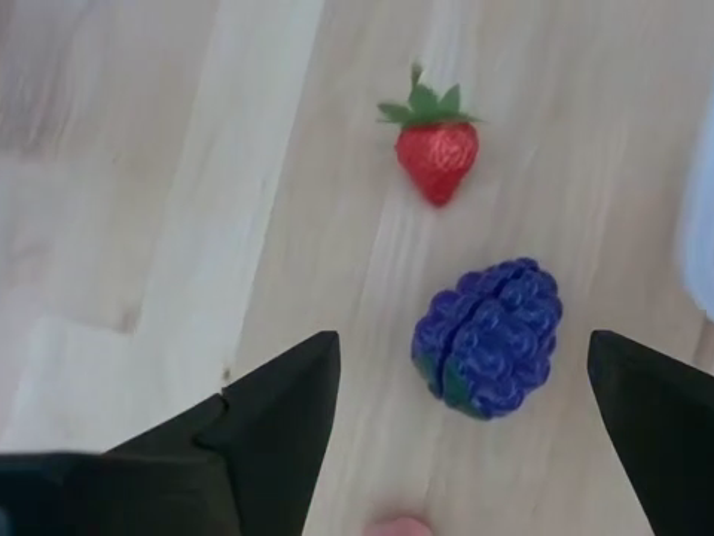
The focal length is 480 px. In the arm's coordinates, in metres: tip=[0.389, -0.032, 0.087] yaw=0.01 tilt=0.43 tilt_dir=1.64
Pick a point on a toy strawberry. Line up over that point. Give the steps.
Toy strawberry: at (436, 149)
Going straight down, the gripper lands at: (460, 342)
Error right in the image ~ -0.008 m
Error up in the image ~ 0.070 m
Image right, in the arm's axes = (cos(yaw), sin(yaw)) = (cos(0.01), sin(0.01)) = (1.000, 0.010)
Image up, in the arm's axes = (-sin(yaw), cos(yaw)) = (-0.010, 1.000)
Move = error right * image right + error up * image up = -0.008 * (1.000, 0.010) + 0.070 * (-0.010, 1.000) = (-0.009, 0.070) m
Goal = tip + move = (0.389, -0.032) + (-0.009, 0.070) = (0.380, 0.038) m
Length of the move = sqrt((-0.009)**2 + 0.070**2) = 0.071 m
Lined up already (within 0.02 m)? 0.071 >= 0.02, so no
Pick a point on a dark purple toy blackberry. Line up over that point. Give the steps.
Dark purple toy blackberry: at (488, 338)
Going straight down, the gripper lands at: (460, 342)
Error right in the image ~ 0.009 m
Error up in the image ~ 0.002 m
Image right, in the arm's axes = (cos(yaw), sin(yaw)) = (cos(0.01), sin(0.01)) = (1.000, 0.010)
Image up, in the arm's axes = (-sin(yaw), cos(yaw)) = (-0.010, 1.000)
Move = error right * image right + error up * image up = 0.009 * (1.000, 0.010) + 0.002 * (-0.010, 1.000) = (0.009, 0.002) m
Goal = tip + move = (0.389, -0.032) + (0.009, 0.002) = (0.398, -0.030) m
Length of the move = sqrt(0.009**2 + 0.002**2) = 0.009 m
Lined up already (within 0.02 m)? 0.009 < 0.02, so yes
